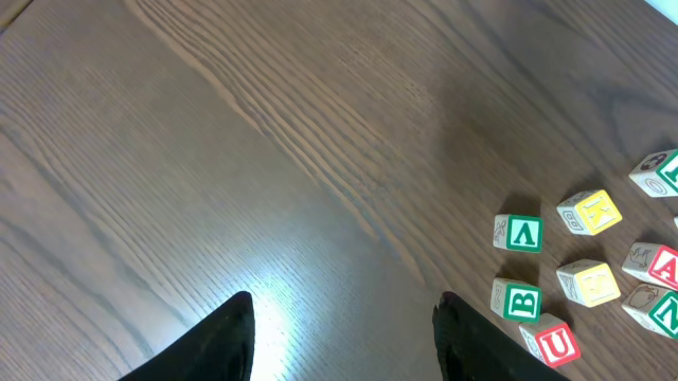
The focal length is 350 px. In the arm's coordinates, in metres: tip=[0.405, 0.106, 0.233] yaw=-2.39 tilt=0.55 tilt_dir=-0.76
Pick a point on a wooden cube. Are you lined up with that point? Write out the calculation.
Wooden cube: at (650, 264)
Where the gripper would land: (349, 249)
Gap right in the picture ≈ 0.256 m
Gap up in the picture ≈ -0.008 m
Picture right, in the arm's axes = (cos(yaw), sin(yaw)) = (cos(-2.39), sin(-2.39)) = (-0.731, -0.683)
Picture up, in the arm's axes = (-sin(yaw), cos(yaw)) = (0.683, -0.731)
Move = gap right × picture right + gap up × picture up = 0.256 × (-0.731, -0.683) + (-0.008) × (0.683, -0.731) = (-0.193, -0.169) m
Target = tip + move = (0.405, 0.106) + (-0.193, -0.169) = (0.212, -0.063) m
Distance to move = √((-0.193)² + (-0.169)²) = 0.257 m
Lined up (within 0.02 m)? 0.257 ≥ 0.02, so no
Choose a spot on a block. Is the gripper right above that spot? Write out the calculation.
Block: at (585, 275)
Where the gripper would land: (349, 249)
Gap right in the picture ≈ 0.201 m
Gap up in the picture ≈ -0.018 m
Picture right, in the arm's axes = (cos(yaw), sin(yaw)) = (cos(-2.39), sin(-2.39)) = (-0.731, -0.683)
Picture up, in the arm's axes = (-sin(yaw), cos(yaw)) = (0.683, -0.731)
Move = gap right × picture right + gap up × picture up = 0.201 × (-0.731, -0.683) + (-0.018) × (0.683, -0.731) = (-0.159, -0.124) m
Target = tip + move = (0.405, 0.106) + (-0.159, -0.124) = (0.246, -0.018) m
Distance to move = √((-0.159)² + (-0.124)²) = 0.202 m
Lined up (within 0.02 m)? 0.202 ≥ 0.02, so no
